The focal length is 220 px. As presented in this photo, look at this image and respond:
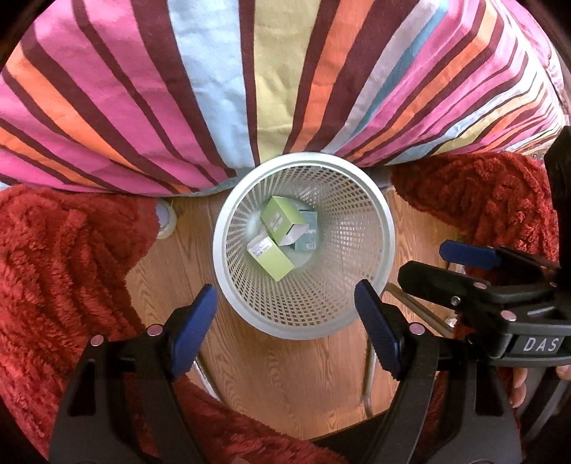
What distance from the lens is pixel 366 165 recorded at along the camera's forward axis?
0.368 meters

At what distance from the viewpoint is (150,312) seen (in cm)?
44.7

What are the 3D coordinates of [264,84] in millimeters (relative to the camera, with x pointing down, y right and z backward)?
(-93, -13, -114)

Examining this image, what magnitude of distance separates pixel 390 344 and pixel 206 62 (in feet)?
0.492

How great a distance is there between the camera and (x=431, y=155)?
0.927 feet

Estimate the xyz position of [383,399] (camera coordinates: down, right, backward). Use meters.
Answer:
(0.665, 0.392, -0.616)

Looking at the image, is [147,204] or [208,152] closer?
[208,152]

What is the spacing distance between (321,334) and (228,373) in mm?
384

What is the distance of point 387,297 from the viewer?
543mm

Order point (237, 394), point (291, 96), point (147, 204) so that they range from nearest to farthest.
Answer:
point (291, 96), point (147, 204), point (237, 394)

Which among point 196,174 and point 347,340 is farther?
point 347,340

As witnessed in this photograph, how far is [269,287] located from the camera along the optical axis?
0.399 metres

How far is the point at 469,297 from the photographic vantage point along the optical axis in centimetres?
7.0

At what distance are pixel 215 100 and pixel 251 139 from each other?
0.218 feet

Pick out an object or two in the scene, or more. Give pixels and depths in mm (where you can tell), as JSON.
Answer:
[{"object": "striped bedcover", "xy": [250, 89], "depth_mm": 115}, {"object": "teal box", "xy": [309, 237], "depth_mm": 461}, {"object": "white mesh waste basket", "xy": [228, 286]}, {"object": "wood floor", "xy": [286, 375], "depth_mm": 529}]

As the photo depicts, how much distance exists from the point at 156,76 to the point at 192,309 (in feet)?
0.390

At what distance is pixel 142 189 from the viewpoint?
0.730ft

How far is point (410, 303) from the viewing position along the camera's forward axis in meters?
0.392
